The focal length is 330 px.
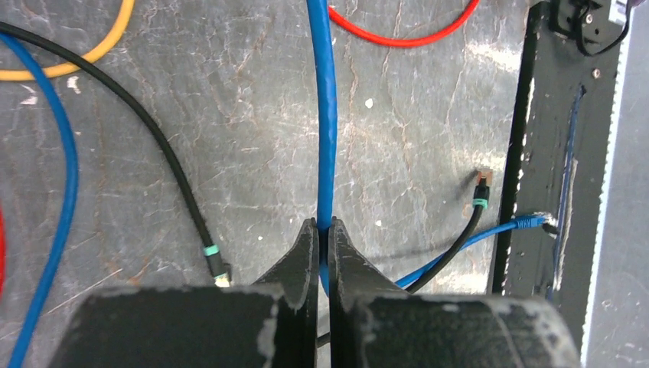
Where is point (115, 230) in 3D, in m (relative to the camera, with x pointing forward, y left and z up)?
(0.216, 0.141, -0.029)

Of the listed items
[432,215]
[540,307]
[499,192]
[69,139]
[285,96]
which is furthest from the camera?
[499,192]

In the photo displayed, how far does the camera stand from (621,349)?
0.37m

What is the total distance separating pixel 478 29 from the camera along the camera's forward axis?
0.30 meters

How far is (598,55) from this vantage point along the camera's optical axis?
343 mm

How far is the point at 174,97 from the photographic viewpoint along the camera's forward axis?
225 mm

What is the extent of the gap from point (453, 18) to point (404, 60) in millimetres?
66

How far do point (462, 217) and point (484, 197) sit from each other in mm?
27

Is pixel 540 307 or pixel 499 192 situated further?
pixel 499 192

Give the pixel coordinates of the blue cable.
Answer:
[327, 115]

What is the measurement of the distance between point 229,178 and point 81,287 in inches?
4.54

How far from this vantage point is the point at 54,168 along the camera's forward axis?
0.672 feet

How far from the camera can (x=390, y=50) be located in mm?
275

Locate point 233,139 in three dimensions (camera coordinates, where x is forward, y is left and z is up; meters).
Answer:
(0.238, 0.070, 0.033)

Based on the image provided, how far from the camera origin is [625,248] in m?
0.37

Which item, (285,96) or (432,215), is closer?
(285,96)

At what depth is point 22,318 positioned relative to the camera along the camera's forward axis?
202mm
